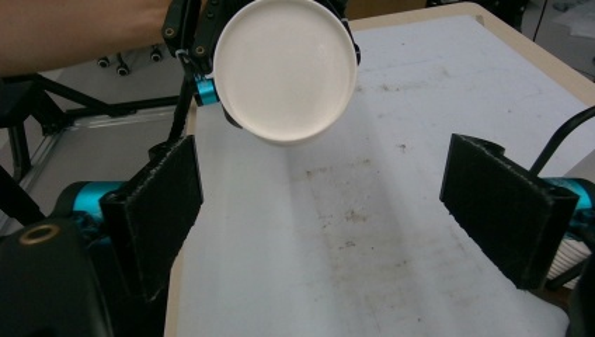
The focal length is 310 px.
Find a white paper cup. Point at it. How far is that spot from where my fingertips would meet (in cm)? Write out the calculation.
Where the fingertips would meet: at (321, 185), depth ~ 11.2 cm
White paper cup: at (285, 62), depth ~ 11.9 cm
Ahead = object depth - fingertip depth = 11.9 - 11.2 = 0.7 cm
Right of the fingertips ~ -1.3 cm
Down from the fingertips ~ -4.8 cm
Total distance = sqrt(ahead**2 + right**2 + down**2) = sqrt(0.7**2 + (-1.3)**2 + (-4.8)**2) = 5.0 cm
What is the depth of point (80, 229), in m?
0.065
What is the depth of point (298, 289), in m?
0.267
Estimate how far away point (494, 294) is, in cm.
24.9
